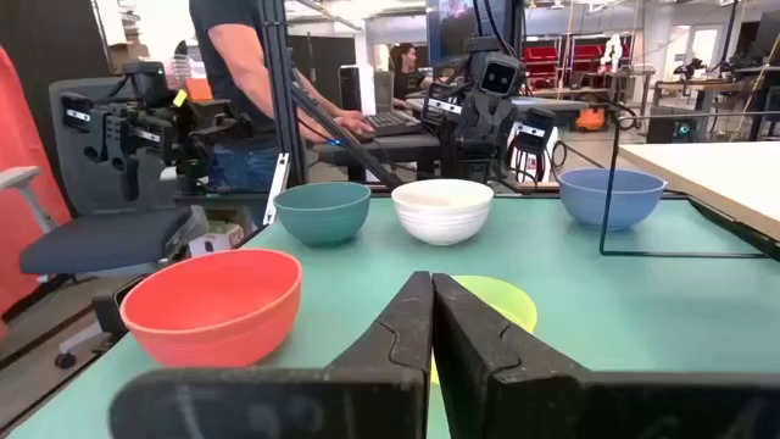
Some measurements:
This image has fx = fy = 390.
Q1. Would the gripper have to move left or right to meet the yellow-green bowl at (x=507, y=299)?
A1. right

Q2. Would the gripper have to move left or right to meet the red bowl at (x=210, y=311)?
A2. left

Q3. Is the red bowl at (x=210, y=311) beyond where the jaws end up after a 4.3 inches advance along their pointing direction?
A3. Yes.

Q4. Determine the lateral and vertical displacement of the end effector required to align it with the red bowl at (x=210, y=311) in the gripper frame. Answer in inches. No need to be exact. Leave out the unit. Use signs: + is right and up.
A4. [-8, -7]

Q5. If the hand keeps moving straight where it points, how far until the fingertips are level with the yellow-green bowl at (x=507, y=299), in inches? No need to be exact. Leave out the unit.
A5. 9

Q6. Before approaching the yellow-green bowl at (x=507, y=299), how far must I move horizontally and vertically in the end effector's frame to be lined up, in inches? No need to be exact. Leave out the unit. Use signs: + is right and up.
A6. [4, -6]

